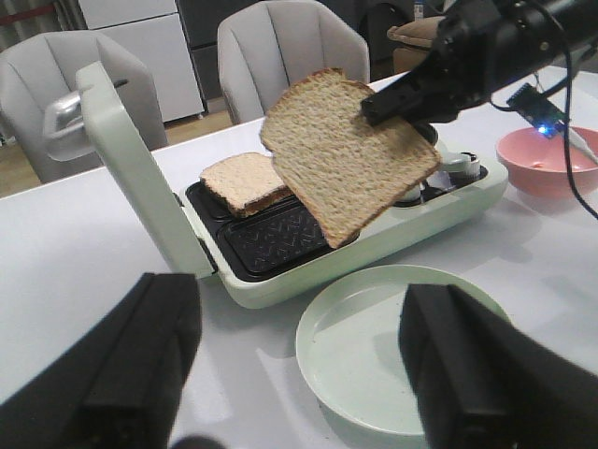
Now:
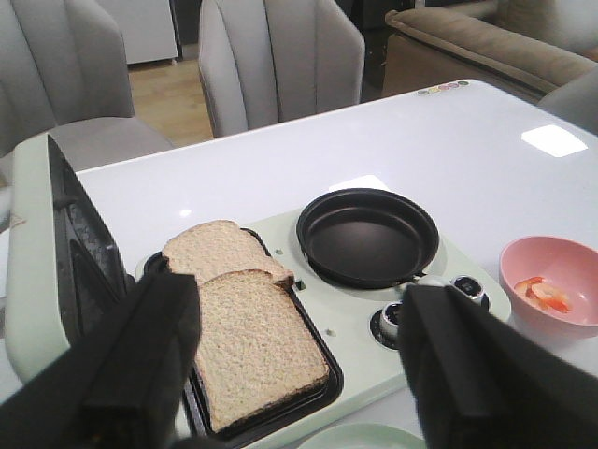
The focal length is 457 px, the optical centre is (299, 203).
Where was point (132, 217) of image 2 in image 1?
[172, 181]
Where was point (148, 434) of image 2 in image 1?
on the gripper
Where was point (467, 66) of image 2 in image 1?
hidden
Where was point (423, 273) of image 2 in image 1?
hidden
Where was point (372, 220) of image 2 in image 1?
hidden
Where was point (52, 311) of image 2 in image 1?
[118, 107]
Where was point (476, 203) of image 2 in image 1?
[478, 131]
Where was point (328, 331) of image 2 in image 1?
hidden
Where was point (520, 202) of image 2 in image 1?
[520, 124]
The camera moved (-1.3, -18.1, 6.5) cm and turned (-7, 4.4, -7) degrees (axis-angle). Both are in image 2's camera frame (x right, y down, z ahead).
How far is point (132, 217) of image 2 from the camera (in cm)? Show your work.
Match in image 1: (172, 181)
Lens distortion: small
Without the rotation = (172, 181) rotated by (7, -4.4, 7) degrees = (138, 105)
Disparity in y = 105 - 217 = -112 px
Pixels from centre = 105 - 203 = -98 px
Depth = (focal length × move down - pixels from centre × move ahead) / disparity = (457 × (-18.1) - (-98) × 6.5) / (-112) = (-8271.7 - (-637)) / (-112) = -7634.7 / (-112) = 68.2 cm
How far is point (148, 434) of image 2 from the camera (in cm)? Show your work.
Match in image 1: it moves with the camera, so can't triangulate
Depth ≈ 7.4 cm
